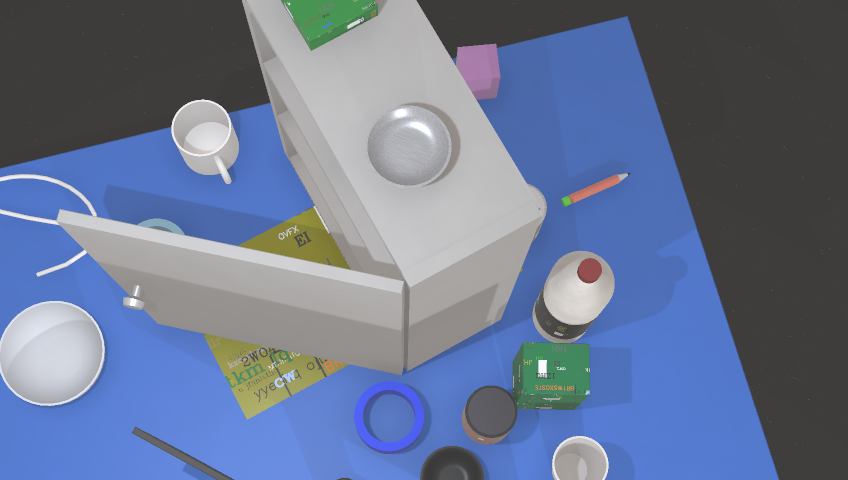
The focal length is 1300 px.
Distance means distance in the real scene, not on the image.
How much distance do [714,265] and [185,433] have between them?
1.241 meters

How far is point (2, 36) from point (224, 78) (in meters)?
0.486

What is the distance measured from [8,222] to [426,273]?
35.25 inches

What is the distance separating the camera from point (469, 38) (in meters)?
2.789

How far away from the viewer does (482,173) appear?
54.84 inches

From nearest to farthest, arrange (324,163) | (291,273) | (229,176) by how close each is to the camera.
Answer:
(291,273), (324,163), (229,176)

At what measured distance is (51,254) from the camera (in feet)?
6.484

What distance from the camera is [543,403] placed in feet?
6.112

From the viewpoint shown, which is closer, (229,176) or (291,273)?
(291,273)

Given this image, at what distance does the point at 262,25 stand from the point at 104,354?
2.200 feet

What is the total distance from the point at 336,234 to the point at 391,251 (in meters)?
0.612

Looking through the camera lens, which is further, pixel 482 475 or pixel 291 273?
pixel 482 475

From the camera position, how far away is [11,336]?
190.0 centimetres

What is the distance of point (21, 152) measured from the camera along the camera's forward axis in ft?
8.890

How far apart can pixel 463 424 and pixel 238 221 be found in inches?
18.32

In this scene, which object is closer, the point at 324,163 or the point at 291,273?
the point at 291,273

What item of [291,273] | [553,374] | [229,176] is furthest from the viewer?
[229,176]

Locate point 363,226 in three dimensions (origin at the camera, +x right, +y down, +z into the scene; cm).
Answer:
(-7.4, -1.6, 157.7)

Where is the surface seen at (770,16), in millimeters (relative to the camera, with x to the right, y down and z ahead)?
(752, -485, 2814)

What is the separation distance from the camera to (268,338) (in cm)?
186.0

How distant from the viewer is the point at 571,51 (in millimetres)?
2072

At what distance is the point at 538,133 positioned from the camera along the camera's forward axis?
203.7 cm

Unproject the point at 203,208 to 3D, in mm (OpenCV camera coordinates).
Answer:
(-340, -49, 1998)
